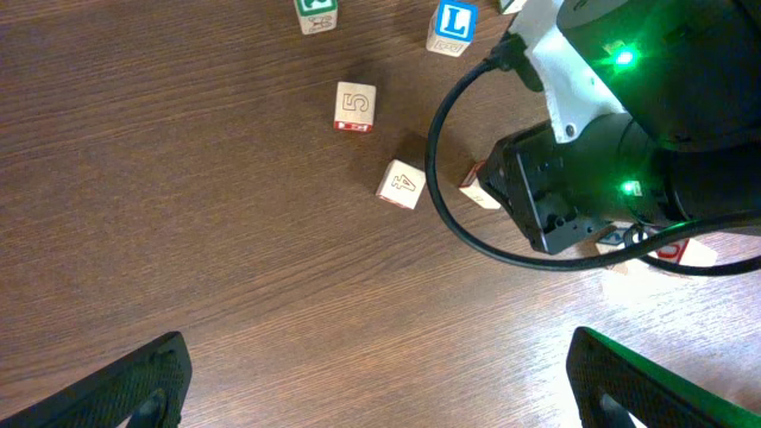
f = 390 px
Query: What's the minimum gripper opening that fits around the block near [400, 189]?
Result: 3.2 cm
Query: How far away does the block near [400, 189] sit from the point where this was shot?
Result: 30.3 cm
